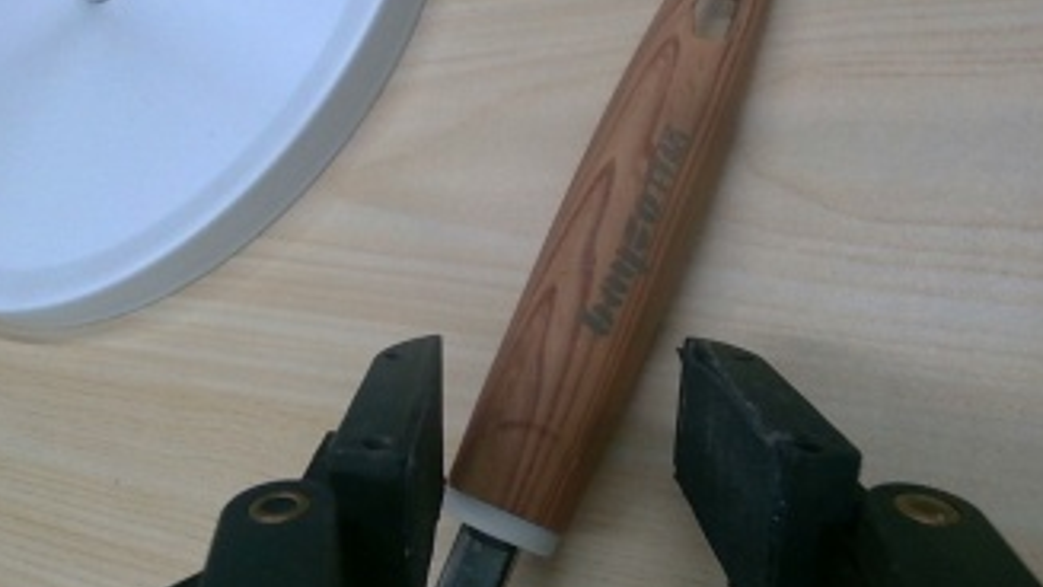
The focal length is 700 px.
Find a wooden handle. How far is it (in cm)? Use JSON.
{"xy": [610, 263], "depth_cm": 11.7}
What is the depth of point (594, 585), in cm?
12.2
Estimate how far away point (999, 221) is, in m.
0.11
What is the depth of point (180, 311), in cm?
17.3
